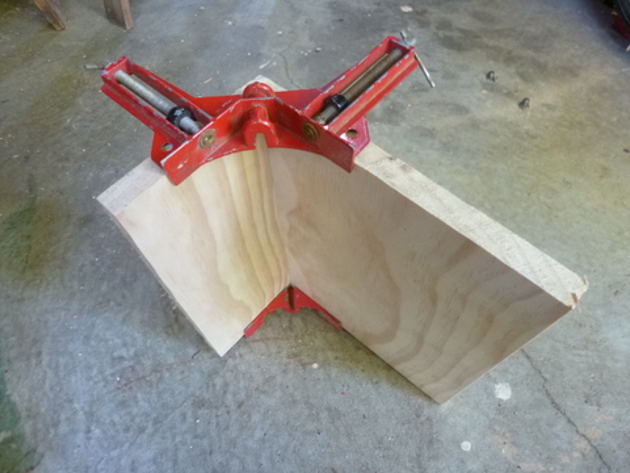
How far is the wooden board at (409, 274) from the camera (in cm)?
39.0
